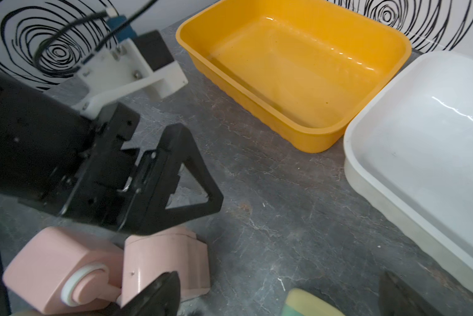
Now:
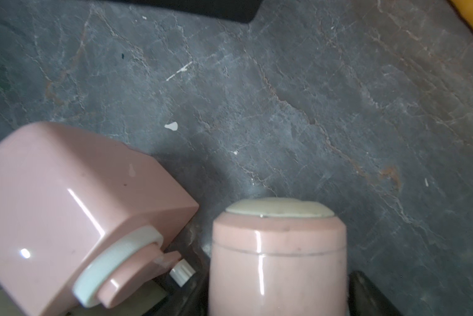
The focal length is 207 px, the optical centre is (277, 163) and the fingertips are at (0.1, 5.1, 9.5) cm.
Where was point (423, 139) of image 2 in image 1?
[258, 184]
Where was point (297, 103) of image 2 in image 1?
[192, 186]
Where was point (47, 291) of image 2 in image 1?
[49, 294]
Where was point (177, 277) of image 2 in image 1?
[119, 302]
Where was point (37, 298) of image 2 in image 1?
[43, 299]
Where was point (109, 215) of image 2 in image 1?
[78, 252]
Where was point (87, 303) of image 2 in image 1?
[66, 301]
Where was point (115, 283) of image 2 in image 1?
[80, 287]
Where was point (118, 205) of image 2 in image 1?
[83, 248]
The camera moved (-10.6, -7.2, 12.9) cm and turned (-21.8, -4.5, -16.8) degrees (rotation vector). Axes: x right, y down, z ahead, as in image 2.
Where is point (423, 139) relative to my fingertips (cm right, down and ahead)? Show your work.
Match in image 1: (258, 184)
Lens distortion: small
With the camera's turn undone = (258, 184) rotated by (21.8, 4.5, 16.8) degrees = (280, 101)
Parallax in x = 280 − 423 = -143 px
Pixels from centre = 280 − 277 = 3 px
Depth = (focal length × move right − pixels from centre × move ahead) ÷ parallax = (207 × (-10.6) − 3 × 12.9) ÷ (-143) = (-2194.2 − 38.7) ÷ (-143) = -2232.9 ÷ (-143) = 15.6 cm
Right of the camera = (x − centre x) × depth ÷ focal length = (423 − 277) × 15.6 ÷ 207 = 11.0 cm
Down from the camera = (y − centre y) × depth ÷ focal length = (139 − 163) × 15.6 ÷ 207 = -1.8 cm
Offset = (right, down, depth) − fingertips = (11.0, -1.8, 15.6) − (0.1, 5.1, 9.5) = (10.9, -6.9, 6.1) cm
Between the fingers? no
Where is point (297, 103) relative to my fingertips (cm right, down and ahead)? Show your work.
Match in image 1: (192, 186)
Lens distortion: small
With the camera's turn undone = (192, 186) rotated by (21.8, 4.5, 16.8) degrees = (215, 83)
Parallax in x = 215 − 297 = -82 px
Pixels from centre = 215 − 277 = -62 px
Depth = (focal length × move right − pixels from centre × move ahead) ÷ parallax = (207 × (-10.6) − (-62) × 12.9) ÷ (-82) = (-2194.2 − (-799.8)) ÷ (-82) = -1394.4 ÷ (-82) = 17.0 cm
Right of the camera ≈ 1.6 cm
Down from the camera ≈ -4.6 cm
Offset = (right, down, depth) − fingertips = (1.6, -4.6, 17.0) − (0.1, 5.1, 9.5) = (1.5, -9.7, 7.5) cm
Between the fingers? no
